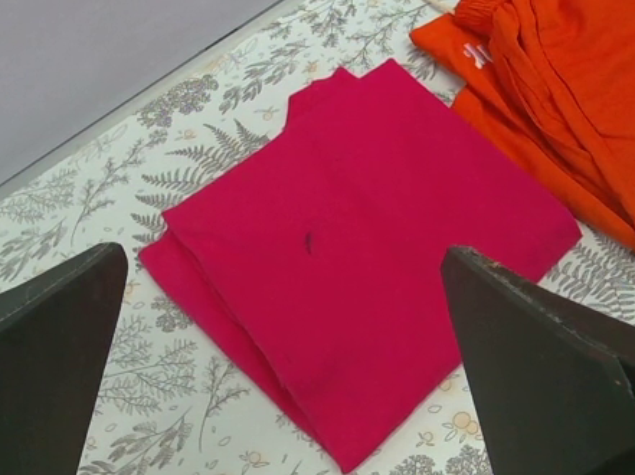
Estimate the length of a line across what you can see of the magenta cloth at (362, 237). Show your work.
Physical span ≈ 25.1 cm
Opposite edges: (236, 364), (472, 129)
Span in pixels = √((472 − 236)² + (364 − 129)²) = 333 px
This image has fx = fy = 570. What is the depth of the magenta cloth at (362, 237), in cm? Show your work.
Depth = focal length × physical span / span in pixels = 570 × 25.1 / 333 = 43.0 cm
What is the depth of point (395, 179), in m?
0.434
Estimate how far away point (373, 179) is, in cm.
43.7
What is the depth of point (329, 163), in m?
0.449
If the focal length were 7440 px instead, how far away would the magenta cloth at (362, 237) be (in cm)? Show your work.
Depth = focal length × physical span / span in pixels = 7440 × 25.1 / 333 = 560.8 cm
